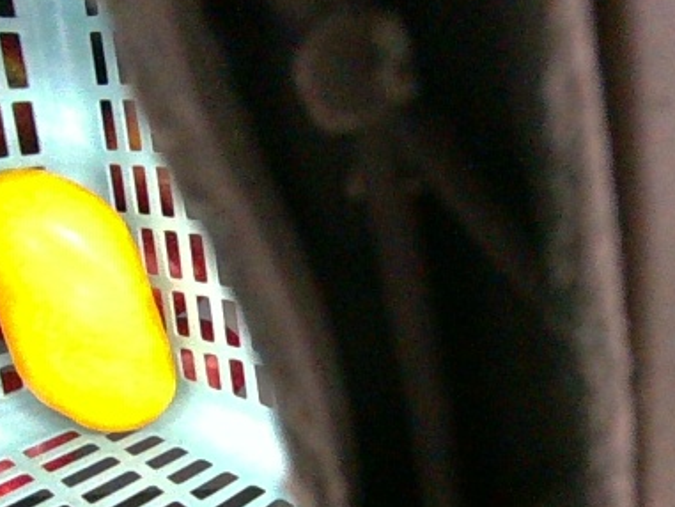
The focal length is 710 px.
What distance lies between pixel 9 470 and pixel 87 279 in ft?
0.281

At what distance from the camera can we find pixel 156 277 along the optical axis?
32.0cm

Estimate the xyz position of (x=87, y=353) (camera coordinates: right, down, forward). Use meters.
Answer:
(-0.100, 0.041, 0.292)

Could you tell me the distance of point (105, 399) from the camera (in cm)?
29.8

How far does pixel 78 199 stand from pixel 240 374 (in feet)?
0.323

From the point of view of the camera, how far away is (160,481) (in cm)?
27.8

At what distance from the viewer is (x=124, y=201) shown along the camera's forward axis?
31.9 cm

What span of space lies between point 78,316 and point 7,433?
0.069 meters

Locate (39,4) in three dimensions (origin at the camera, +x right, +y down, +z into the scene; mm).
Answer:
(-115, -96, 295)

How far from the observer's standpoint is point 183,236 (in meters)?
0.309

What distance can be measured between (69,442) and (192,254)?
98 millimetres

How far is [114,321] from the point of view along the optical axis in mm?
293

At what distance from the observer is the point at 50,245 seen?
283 mm

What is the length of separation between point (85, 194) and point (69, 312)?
0.160ft

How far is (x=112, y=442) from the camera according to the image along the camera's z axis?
0.310 m

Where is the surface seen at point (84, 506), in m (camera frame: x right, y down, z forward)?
(-0.095, 0.095, 0.267)

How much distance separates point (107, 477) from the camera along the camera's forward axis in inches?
11.18
